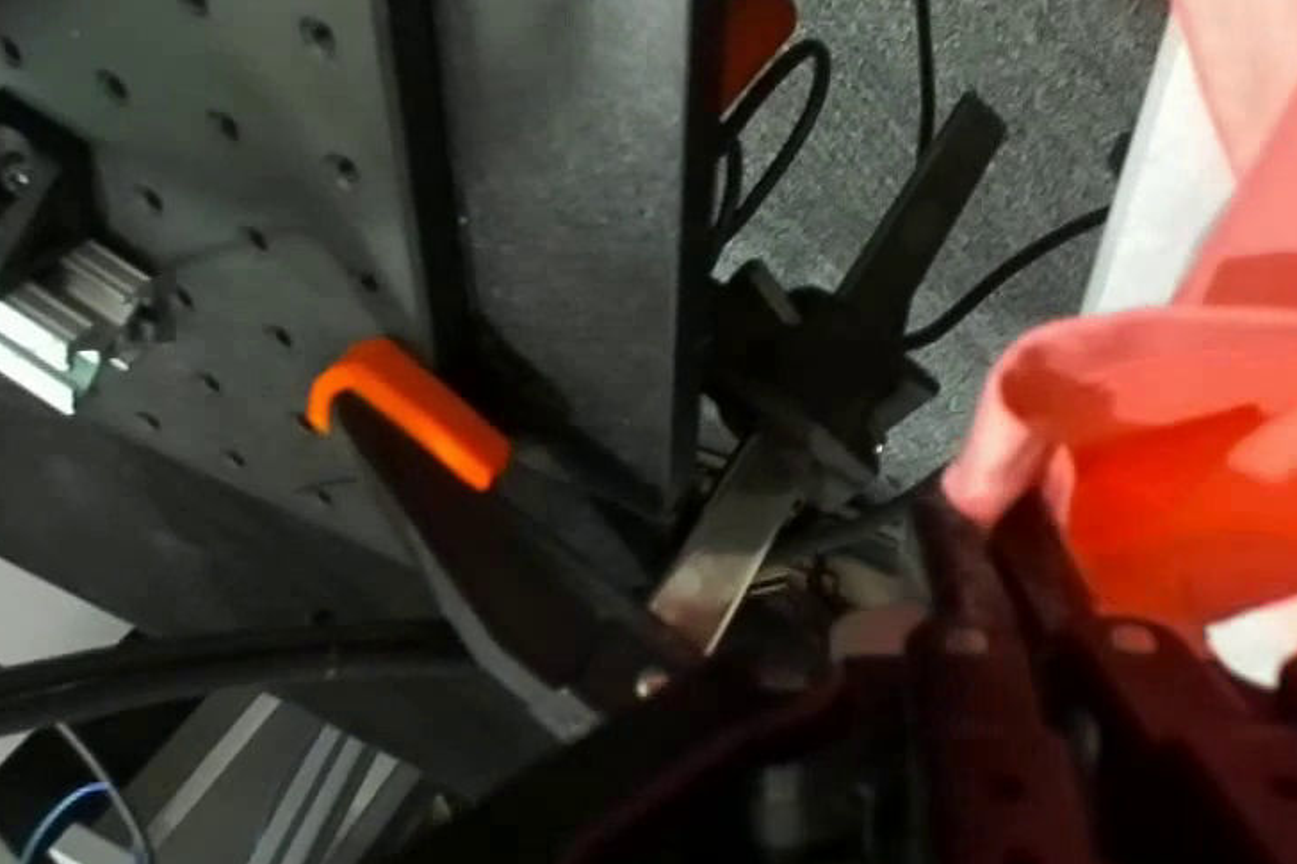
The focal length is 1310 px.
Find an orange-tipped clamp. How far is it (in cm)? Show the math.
Pixel: (416, 412)
Edges: (321, 374), (508, 442)
Apparent size = √((508 - 321)² + (442 - 374)²) = 199 px
True size ≈ 3.7 cm
Depth = focal length × true size / apparent size = 1310 × 3.7 / 199 = 24.4 cm
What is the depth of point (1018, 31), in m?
1.072
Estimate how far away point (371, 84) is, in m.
0.206
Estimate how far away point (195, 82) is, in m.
0.221
